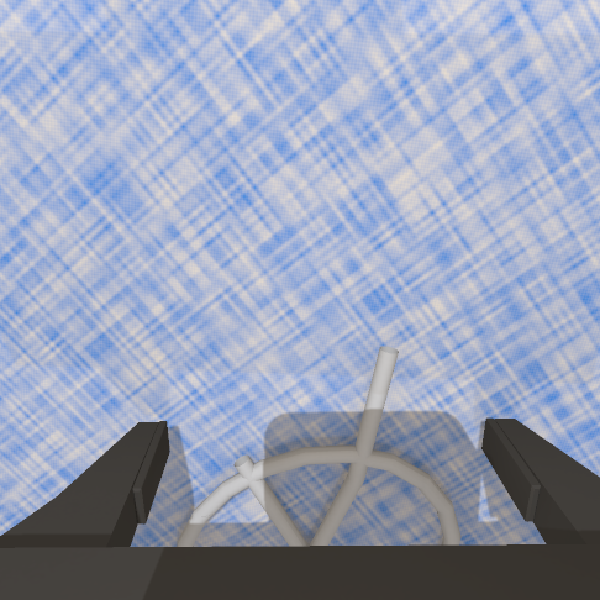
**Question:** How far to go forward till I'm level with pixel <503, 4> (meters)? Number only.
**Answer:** 0.008

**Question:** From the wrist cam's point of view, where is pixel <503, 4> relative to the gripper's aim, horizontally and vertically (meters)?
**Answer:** right 0.033 / up 0.095

